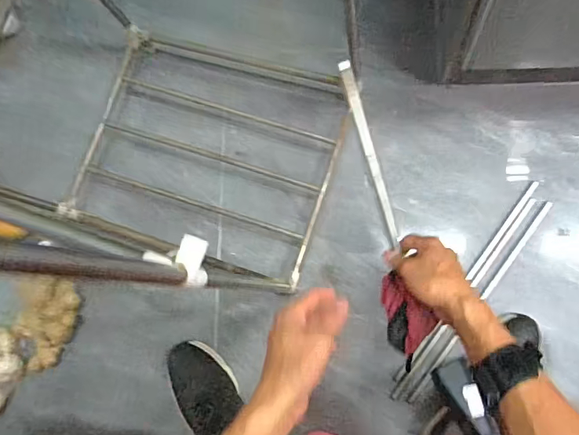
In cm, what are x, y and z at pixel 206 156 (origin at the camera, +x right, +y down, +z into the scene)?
(-14.3, -10.8, 83.1)

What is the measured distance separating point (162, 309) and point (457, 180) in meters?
0.56

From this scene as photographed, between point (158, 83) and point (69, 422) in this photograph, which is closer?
point (69, 422)

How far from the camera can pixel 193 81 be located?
866 mm

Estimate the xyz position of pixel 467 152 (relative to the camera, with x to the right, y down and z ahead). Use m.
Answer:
(0.316, -0.113, 0.742)

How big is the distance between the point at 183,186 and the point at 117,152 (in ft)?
0.42

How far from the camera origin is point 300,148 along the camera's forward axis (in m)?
0.80

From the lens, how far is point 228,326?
766mm

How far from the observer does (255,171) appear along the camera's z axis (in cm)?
81.2

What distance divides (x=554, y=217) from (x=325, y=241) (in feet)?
1.29

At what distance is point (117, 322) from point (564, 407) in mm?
704

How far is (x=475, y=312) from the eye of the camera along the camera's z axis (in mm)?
408

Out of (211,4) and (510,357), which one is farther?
(211,4)

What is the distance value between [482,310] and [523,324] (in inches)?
11.70

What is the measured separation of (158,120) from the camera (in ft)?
2.79

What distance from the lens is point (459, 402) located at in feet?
1.21

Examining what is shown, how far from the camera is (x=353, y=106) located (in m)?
0.51

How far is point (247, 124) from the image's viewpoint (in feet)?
2.74

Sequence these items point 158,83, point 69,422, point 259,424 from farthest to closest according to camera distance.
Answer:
1. point 158,83
2. point 69,422
3. point 259,424

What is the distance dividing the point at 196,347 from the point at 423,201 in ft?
1.51

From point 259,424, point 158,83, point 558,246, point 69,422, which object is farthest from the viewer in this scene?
point 158,83

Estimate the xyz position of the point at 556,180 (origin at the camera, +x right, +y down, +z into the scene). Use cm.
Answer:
(46.5, -6.5, 70.7)
